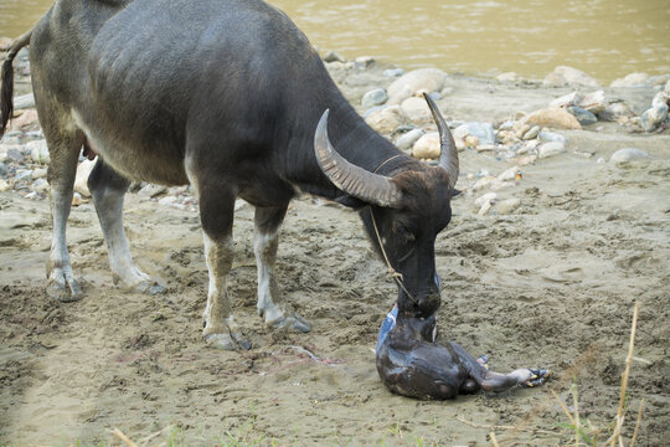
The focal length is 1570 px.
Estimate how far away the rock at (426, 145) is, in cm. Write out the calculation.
Opposite edges: (411, 149), (440, 149)
Actual span ~ 30.6 cm
Apparent span = 440 - 411 = 29 px
Distance = focal length * actual span / apparent span = 1570 * 30.6 / 29 = 1656.6 cm
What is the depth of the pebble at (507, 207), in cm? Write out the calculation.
Opposite edges: (495, 210), (521, 203)
Actual span ~ 24.7 cm
Apparent span = sqrt((521 - 495)**2 + (210 - 203)**2) = 27 px
Distance = focal length * actual span / apparent span = 1570 * 24.7 / 27 = 1436.3 cm
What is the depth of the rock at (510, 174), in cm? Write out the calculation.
Opposite edges: (497, 179), (520, 170)
Actual span ~ 24.4 cm
Apparent span = sqrt((520 - 497)**2 + (179 - 170)**2) = 25 px
Distance = focal length * actual span / apparent span = 1570 * 24.4 / 25 = 1532.3 cm
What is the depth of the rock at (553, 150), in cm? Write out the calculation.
Opposite edges: (537, 152), (565, 145)
Actual span ~ 30.9 cm
Apparent span = sqrt((565 - 537)**2 + (152 - 145)**2) = 29 px
Distance = focal length * actual span / apparent span = 1570 * 30.9 / 29 = 1672.9 cm
